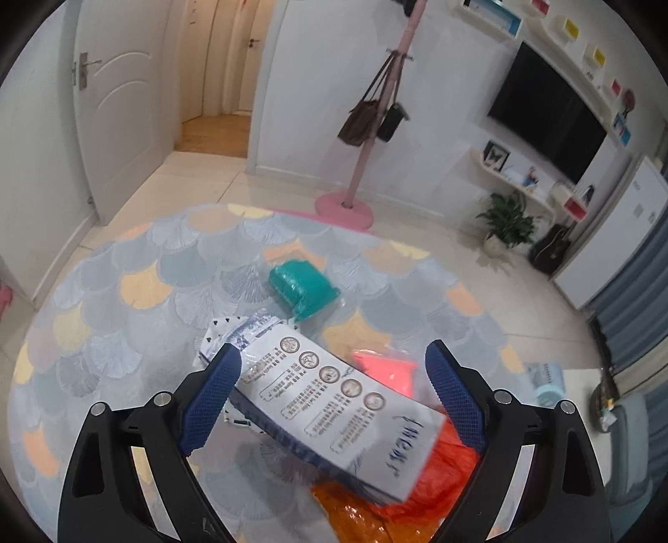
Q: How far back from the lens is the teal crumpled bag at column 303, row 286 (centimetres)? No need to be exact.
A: 20 cm
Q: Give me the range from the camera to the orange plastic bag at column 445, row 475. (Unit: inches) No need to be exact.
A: 4 in
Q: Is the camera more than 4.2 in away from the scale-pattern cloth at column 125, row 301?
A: yes
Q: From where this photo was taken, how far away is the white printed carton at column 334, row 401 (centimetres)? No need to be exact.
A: 11 cm
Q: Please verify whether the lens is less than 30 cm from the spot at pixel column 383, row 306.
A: yes
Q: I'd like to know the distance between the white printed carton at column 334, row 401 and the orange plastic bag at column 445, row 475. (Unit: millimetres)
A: 91 mm
